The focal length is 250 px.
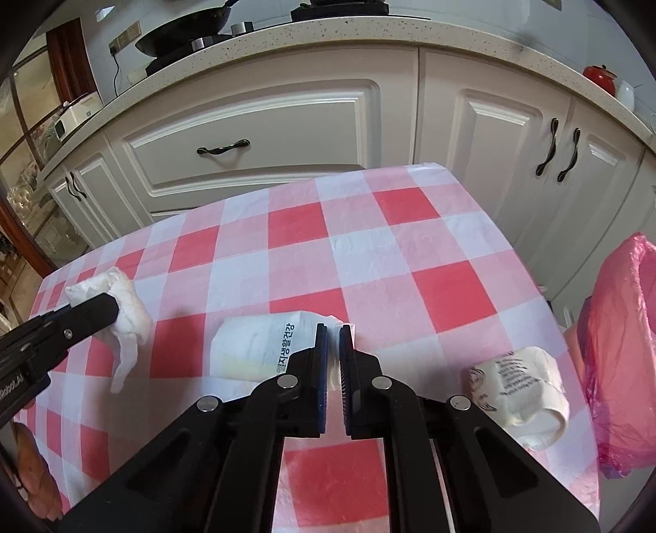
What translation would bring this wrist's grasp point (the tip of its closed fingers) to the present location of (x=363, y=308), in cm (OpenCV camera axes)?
(2.4, -0.9, 5.3)

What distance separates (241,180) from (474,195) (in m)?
0.490

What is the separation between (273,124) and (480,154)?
37.3 cm

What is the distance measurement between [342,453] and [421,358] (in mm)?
80

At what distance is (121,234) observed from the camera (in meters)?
0.754

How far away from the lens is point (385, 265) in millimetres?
203

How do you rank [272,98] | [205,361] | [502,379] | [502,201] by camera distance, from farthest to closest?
[502,201] → [272,98] → [205,361] → [502,379]

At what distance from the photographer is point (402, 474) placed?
0.042m

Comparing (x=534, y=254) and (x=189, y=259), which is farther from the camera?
(x=534, y=254)

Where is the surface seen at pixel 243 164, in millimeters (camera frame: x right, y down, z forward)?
(-178, -219, 466)

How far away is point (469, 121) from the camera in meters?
0.317

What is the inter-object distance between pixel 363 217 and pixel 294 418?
8.06 inches

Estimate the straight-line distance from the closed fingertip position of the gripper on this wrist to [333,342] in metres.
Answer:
0.004

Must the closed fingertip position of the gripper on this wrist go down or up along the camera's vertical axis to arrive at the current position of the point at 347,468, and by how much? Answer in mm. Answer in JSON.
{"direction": "down", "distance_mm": 80}

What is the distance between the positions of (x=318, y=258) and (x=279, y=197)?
10.6 cm

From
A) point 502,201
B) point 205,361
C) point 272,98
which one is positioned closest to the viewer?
point 205,361

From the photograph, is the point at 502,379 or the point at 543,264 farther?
the point at 543,264

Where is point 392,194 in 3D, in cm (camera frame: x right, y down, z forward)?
(6.8, -8.4, 26.1)

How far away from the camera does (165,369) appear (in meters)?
0.162

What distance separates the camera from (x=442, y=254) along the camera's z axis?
20.5 cm

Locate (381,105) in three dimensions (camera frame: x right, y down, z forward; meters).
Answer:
(0.082, -0.263, 0.335)

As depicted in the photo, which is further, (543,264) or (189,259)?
(543,264)

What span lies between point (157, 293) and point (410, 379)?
23.9cm

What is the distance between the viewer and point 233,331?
0.490 ft

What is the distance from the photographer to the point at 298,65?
0.291 metres

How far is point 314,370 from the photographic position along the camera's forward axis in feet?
0.284

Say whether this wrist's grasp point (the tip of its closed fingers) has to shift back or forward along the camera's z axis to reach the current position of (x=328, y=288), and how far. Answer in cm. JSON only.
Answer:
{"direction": "forward", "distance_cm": 6.7}
